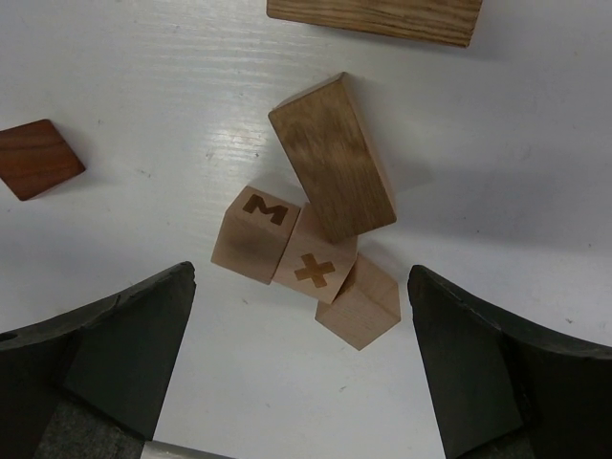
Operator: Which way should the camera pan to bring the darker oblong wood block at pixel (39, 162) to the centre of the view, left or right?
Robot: Left
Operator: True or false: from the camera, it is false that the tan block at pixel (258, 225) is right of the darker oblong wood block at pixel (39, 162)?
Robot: False
